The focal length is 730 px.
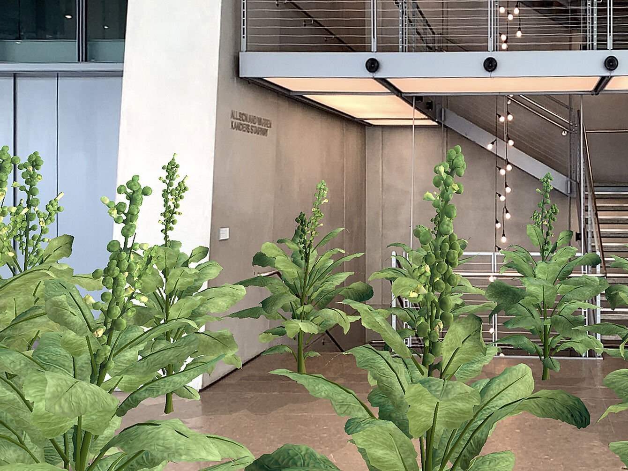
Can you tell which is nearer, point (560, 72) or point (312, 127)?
point (560, 72)

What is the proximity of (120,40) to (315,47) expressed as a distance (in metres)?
2.64

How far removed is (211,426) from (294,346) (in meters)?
3.91

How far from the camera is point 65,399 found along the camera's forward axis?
1.80m

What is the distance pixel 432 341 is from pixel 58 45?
662 cm

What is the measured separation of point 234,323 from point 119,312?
4.69m

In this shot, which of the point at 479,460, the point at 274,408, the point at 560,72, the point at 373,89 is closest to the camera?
the point at 479,460

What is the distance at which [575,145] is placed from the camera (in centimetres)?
1085

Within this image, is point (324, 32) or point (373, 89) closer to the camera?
point (373, 89)

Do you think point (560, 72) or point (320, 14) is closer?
point (560, 72)

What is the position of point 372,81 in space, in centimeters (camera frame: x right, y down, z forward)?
(58, -151, 711)

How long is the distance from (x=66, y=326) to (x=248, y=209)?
498cm

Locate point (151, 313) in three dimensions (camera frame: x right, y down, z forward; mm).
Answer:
(-635, 307, 2923)

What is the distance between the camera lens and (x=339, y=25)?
10264 millimetres

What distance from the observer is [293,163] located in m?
8.55

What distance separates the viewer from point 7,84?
7738 mm

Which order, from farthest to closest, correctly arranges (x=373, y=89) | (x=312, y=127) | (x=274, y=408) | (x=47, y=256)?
(x=312, y=127) → (x=373, y=89) → (x=274, y=408) → (x=47, y=256)

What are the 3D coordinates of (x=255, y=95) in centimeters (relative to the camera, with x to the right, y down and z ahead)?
(-56, -136, 719)

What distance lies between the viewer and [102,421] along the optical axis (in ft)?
6.52

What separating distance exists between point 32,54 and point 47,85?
1.12ft

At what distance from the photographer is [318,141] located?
31.2 feet

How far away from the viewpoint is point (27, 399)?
1.91 meters

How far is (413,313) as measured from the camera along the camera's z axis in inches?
129
